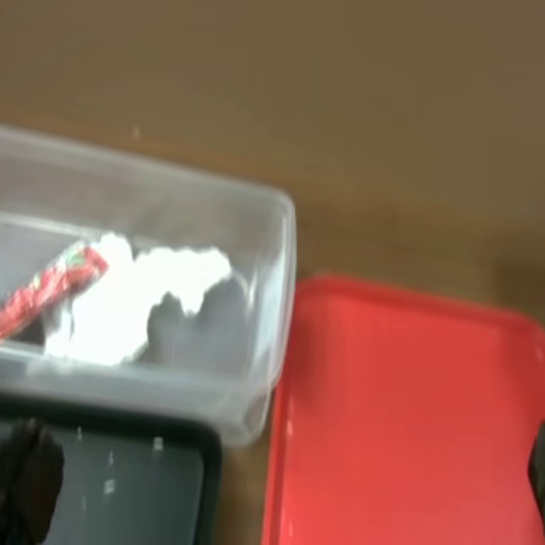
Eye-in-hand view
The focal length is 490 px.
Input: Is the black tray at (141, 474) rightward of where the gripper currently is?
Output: Nope.
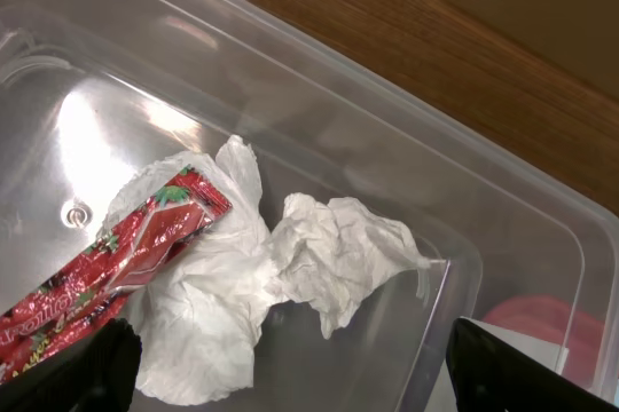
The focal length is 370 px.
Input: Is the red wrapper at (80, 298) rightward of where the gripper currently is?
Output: Nope.
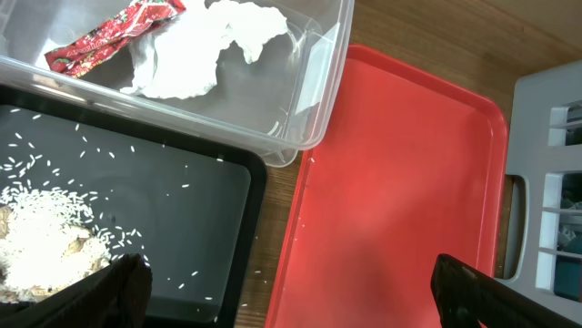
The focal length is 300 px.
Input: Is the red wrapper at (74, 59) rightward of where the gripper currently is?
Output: Nope.
